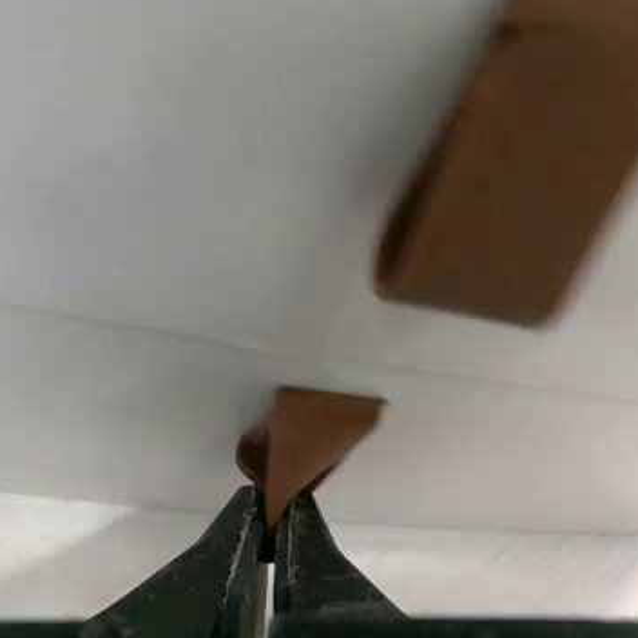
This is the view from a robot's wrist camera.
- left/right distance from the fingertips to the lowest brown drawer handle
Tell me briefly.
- 0.007 meters right, roughly.
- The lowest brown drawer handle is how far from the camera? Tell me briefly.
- Around 0.128 meters.
